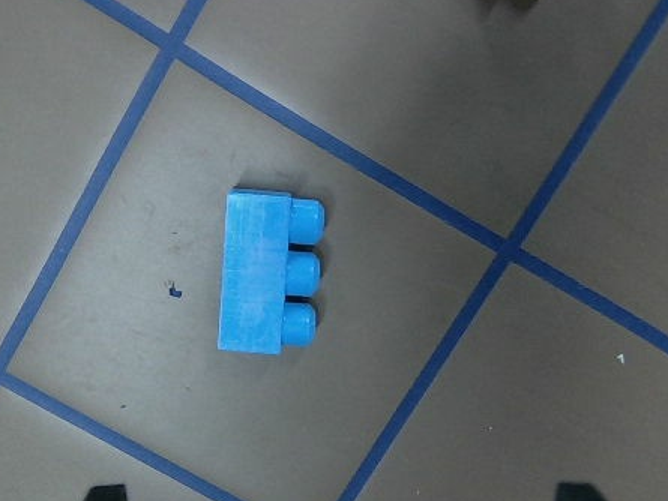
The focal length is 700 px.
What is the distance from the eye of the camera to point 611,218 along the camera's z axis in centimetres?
44.1

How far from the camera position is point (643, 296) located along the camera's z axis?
45.2 centimetres

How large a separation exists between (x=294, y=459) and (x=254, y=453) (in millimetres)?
27

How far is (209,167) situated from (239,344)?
0.107 m

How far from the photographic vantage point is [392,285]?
438 millimetres

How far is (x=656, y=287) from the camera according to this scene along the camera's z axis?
451 millimetres

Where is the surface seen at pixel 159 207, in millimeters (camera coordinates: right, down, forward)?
(-106, -26, 417)

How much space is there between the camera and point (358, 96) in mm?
415

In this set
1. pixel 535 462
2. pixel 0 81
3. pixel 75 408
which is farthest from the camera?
pixel 535 462

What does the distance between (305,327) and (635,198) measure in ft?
0.715

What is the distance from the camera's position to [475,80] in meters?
0.419

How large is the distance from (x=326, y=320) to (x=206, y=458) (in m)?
0.121

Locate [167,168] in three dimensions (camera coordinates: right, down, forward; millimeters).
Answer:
(-100, -49, 413)

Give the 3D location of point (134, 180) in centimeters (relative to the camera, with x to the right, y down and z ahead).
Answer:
(-12.0, -4.2, 41.3)

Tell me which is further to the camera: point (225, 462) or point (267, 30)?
point (225, 462)

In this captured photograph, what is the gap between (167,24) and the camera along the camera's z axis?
1.308 ft

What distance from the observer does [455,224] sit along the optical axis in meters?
0.434

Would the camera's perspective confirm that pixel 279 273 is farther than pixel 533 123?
No

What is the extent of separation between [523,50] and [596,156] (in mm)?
79

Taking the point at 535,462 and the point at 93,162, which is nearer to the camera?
the point at 93,162

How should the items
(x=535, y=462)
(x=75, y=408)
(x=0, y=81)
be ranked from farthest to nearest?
1. (x=535, y=462)
2. (x=75, y=408)
3. (x=0, y=81)

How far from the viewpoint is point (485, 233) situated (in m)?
0.436

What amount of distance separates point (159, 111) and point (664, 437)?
38.5 centimetres
